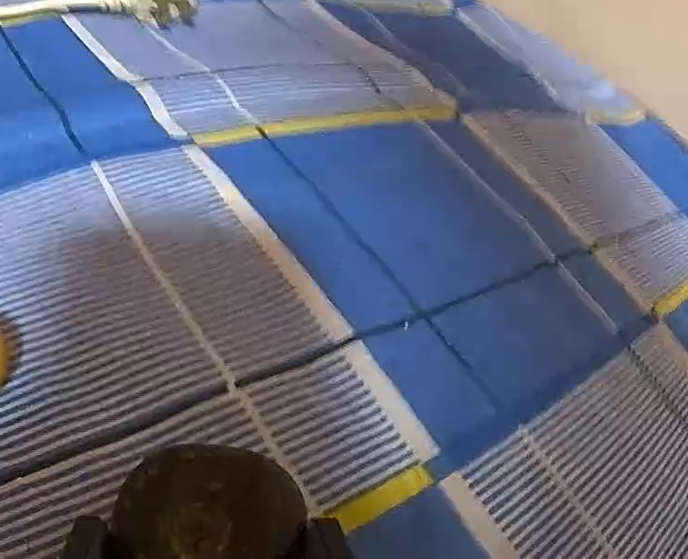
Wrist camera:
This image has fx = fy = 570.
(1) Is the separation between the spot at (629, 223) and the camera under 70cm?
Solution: Yes.
